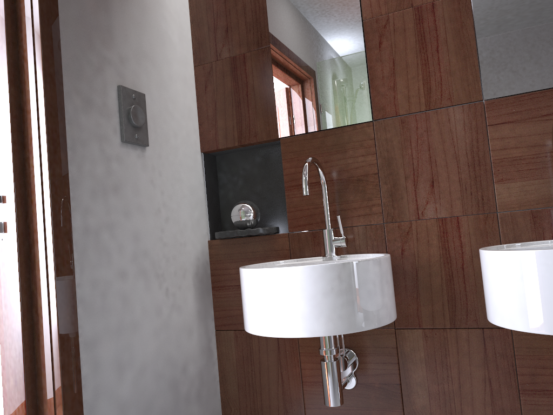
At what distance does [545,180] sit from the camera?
1.29 meters

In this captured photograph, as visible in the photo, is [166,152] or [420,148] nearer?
[420,148]

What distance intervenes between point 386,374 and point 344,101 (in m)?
0.85

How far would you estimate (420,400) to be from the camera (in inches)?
55.2

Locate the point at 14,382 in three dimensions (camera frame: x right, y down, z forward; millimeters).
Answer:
(-601, 402, 1098)

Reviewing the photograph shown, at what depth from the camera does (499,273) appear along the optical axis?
1031mm

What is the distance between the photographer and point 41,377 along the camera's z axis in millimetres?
1103

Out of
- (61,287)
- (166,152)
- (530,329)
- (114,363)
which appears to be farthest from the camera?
(166,152)

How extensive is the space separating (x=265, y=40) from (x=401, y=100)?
0.52 meters

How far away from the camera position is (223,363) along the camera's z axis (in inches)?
65.8

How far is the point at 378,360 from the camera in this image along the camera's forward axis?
1.45 meters

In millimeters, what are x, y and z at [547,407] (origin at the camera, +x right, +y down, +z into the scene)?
(721, 530, 1272)

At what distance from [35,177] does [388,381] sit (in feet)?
3.69

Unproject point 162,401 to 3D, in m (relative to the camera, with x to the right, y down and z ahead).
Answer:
(-0.33, 0.57, 1.39)

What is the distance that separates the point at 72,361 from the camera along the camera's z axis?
44.0 inches

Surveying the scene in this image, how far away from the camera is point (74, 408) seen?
1.11m

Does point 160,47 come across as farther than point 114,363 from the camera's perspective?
Yes

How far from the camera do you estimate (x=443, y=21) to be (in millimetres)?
1402

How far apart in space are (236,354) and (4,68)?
3.63 ft

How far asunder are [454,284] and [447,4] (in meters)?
0.81

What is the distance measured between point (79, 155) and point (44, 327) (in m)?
0.42

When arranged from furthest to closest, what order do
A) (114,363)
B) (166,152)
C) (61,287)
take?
(166,152) → (114,363) → (61,287)

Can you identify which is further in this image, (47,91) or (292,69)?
(292,69)
